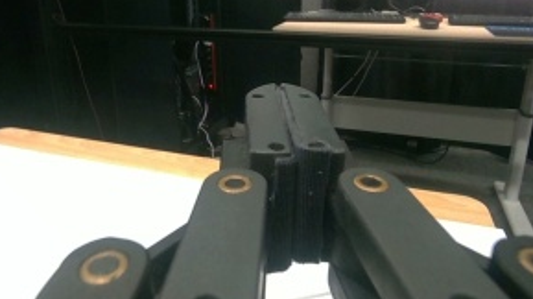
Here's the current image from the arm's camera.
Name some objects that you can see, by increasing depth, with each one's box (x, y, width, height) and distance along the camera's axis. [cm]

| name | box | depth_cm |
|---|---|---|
| computer mouse | [419, 13, 24, 17] | 132.4 |
| black keyboard | [284, 9, 122, 15] | 157.4 |

